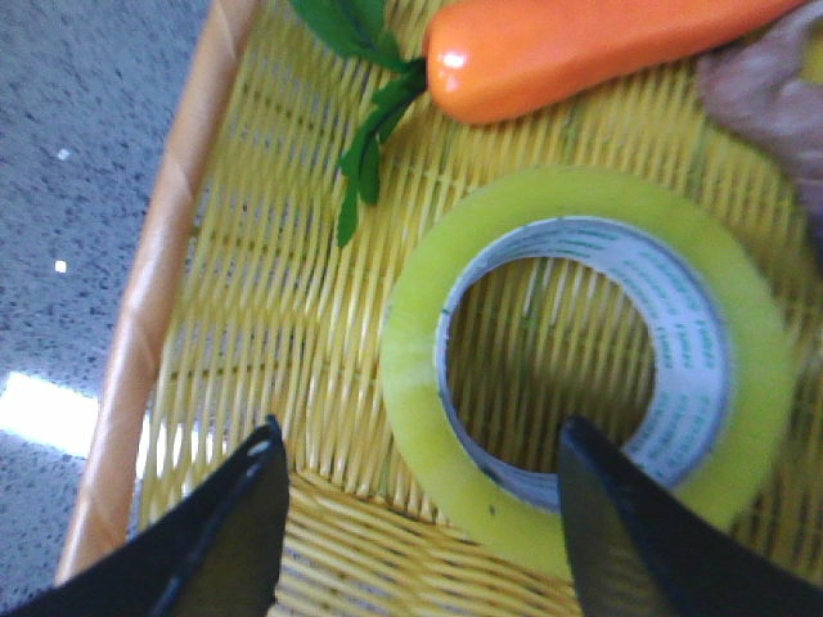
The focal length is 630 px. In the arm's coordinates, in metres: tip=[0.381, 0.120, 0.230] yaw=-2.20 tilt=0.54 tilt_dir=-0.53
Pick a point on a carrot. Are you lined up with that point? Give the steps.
Carrot: at (504, 58)
Going straight down, the gripper lands at: (431, 449)
Error right in the image ≈ 0.027 m
Error up in the image ≈ 0.121 m
Image right, in the arm's axes = (cos(yaw), sin(yaw)) = (cos(-2.20), sin(-2.20)) = (-0.589, -0.808)
Image up, in the arm's axes = (-sin(yaw), cos(yaw)) = (0.808, -0.589)
Move = error right × image right + error up × image up = 0.027 × (-0.589, -0.808) + 0.121 × (0.808, -0.589) = (0.082, -0.093) m
Target = tip + move = (0.381, 0.120) + (0.082, -0.093) = (0.463, 0.027) m
Length of the move = √(0.082² + (-0.093)²) = 0.124 m
Lined up (within 0.02 m)? 0.124 ≥ 0.02, so no
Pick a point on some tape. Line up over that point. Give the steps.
Tape: at (707, 437)
Going straight down, the gripper lands at: (431, 449)
Error right in the image ≈ 0.075 m
Error up in the image ≈ 0.001 m
Image right, in the arm's axes = (cos(yaw), sin(yaw)) = (cos(-2.20), sin(-2.20)) = (-0.589, -0.808)
Image up, in the arm's axes = (-sin(yaw), cos(yaw)) = (0.808, -0.589)
Move = error right × image right + error up × image up = 0.075 × (-0.589, -0.808) + 0.001 × (0.808, -0.589) = (-0.043, -0.061) m
Target = tip + move = (0.381, 0.120) + (-0.043, -0.061) = (0.338, 0.059) m
Length of the move = √((-0.043)² + (-0.061)²) = 0.075 m
Lined up before moving (within 0.02 m)? 0.075 ≥ 0.02, so no
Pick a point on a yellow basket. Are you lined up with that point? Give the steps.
Yellow basket: at (250, 320)
Going straight down, the gripper lands at: (431, 449)
Error right in the image ≈ -0.059 m
Error up in the image ≈ 0.040 m
Image right, in the arm's axes = (cos(yaw), sin(yaw)) = (cos(-2.20), sin(-2.20)) = (-0.589, -0.808)
Image up, in the arm's axes = (-sin(yaw), cos(yaw)) = (0.808, -0.589)
Move = error right × image right + error up × image up = -0.059 × (-0.589, -0.808) + 0.040 × (0.808, -0.589) = (0.067, 0.024) m
Target = tip + move = (0.381, 0.120) + (0.067, 0.024) = (0.448, 0.144) m
Length of the move = √(0.067² + 0.024²) = 0.071 m
Lined up (within 0.02 m)? 0.071 ≥ 0.02, so no
